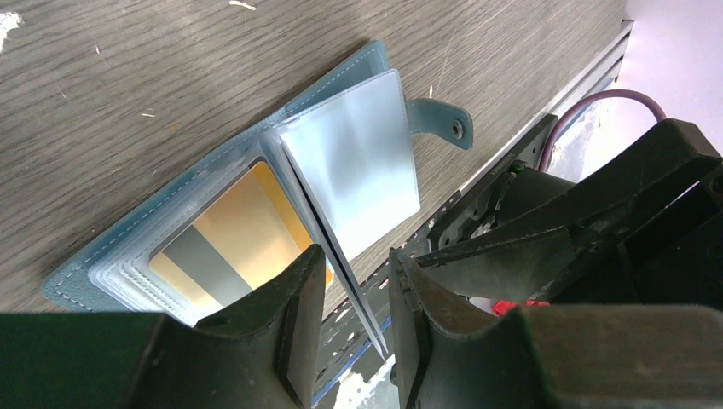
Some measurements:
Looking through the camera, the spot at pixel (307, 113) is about 14.8 cm away.
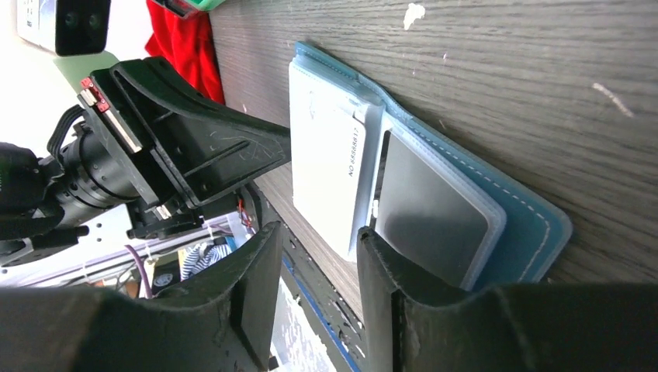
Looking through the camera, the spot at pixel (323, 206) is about 18.2 cm away.
